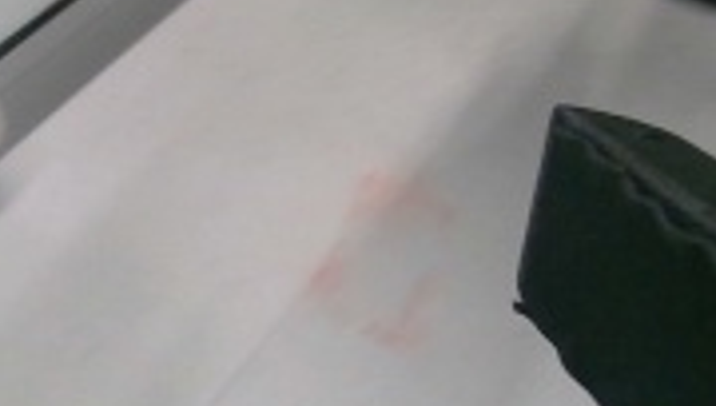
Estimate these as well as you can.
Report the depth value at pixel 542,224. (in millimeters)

That's 109 mm.

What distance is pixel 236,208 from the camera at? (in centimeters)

Roughly 21.7 cm from the viewpoint.

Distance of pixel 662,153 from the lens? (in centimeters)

It's about 10.0 cm away.

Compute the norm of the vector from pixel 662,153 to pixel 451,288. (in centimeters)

Just about 13.0 cm.

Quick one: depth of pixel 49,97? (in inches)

8.5 in.

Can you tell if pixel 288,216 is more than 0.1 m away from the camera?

Yes.

